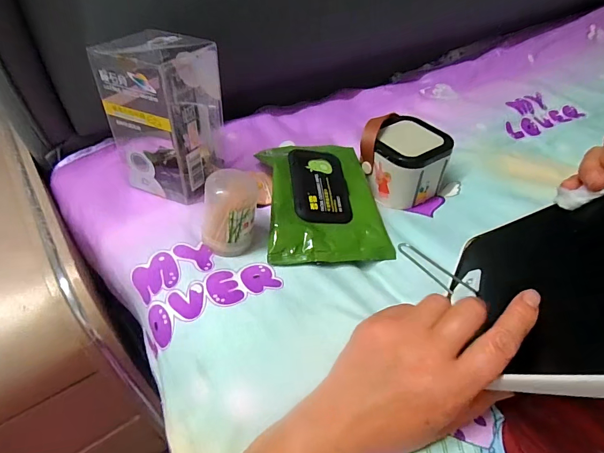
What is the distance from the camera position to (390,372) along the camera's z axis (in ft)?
0.72

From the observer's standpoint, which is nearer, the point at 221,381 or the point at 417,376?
the point at 417,376

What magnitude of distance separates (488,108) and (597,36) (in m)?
0.54

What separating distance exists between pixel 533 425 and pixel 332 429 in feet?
0.47

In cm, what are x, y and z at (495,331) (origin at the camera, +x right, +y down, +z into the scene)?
(11.4, 6.1, 21.3)

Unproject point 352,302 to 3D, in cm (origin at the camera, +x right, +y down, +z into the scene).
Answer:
(4.4, 6.6, 31.9)

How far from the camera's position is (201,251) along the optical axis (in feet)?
1.12

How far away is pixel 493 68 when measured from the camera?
0.69 metres

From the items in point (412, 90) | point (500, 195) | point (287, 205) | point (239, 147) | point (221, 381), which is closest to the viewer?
point (221, 381)

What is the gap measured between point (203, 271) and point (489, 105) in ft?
1.65

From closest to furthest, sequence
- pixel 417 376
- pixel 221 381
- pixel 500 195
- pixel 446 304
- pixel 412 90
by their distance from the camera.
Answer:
pixel 417 376, pixel 446 304, pixel 221 381, pixel 500 195, pixel 412 90

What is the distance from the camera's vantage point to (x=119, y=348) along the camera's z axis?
1.146 ft

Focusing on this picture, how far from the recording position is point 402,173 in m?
0.40

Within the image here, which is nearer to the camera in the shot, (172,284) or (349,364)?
(349,364)

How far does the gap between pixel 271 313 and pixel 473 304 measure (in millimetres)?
157

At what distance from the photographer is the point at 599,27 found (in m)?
0.86

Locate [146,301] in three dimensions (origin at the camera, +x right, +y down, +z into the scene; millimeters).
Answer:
(-132, 64, 321)

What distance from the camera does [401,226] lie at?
1.310ft

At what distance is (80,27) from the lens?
1.248 feet

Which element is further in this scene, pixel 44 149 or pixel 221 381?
pixel 44 149

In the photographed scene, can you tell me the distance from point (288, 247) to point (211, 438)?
162mm

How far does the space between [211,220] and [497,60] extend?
2.264 ft

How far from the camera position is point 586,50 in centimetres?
77.9
